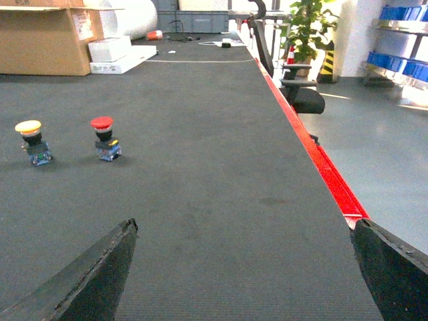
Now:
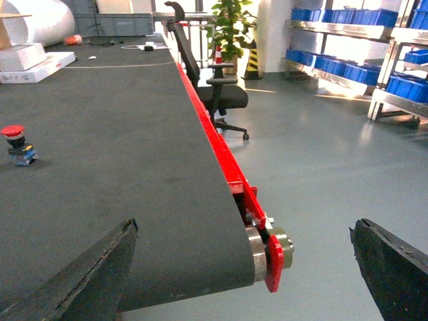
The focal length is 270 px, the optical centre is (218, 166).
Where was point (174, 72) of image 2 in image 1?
[256, 71]
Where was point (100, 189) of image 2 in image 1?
[187, 201]
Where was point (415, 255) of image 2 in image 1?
on the gripper
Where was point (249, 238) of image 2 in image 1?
hidden
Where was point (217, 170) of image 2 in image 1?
[326, 194]
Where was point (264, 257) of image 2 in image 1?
out of view
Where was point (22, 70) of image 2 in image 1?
[110, 61]
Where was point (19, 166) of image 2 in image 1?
[103, 160]
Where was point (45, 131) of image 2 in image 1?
[128, 124]
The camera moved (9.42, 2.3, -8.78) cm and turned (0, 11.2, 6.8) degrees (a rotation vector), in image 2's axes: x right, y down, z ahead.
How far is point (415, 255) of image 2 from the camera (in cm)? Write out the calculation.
Match in image 1: it moves with the camera, so can't triangulate
Estimated depth ≈ 7.8 cm
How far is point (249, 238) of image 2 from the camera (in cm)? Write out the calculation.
Match in image 1: hidden, so can't triangulate
Estimated depth ≈ 40.9 cm
